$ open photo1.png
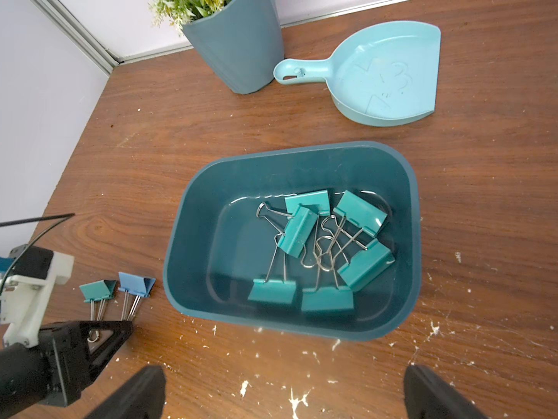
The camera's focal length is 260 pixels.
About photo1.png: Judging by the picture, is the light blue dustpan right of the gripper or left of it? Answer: right
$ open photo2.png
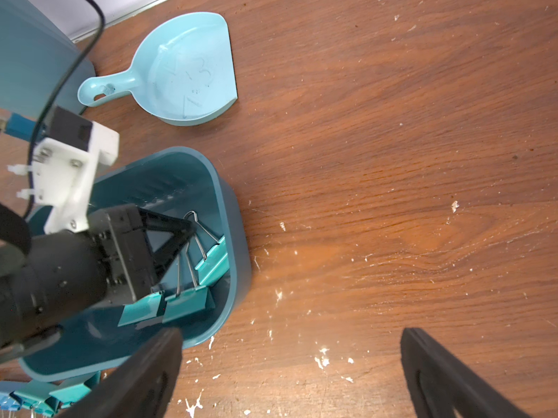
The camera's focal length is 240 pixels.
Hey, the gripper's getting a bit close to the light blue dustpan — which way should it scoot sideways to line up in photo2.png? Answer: left
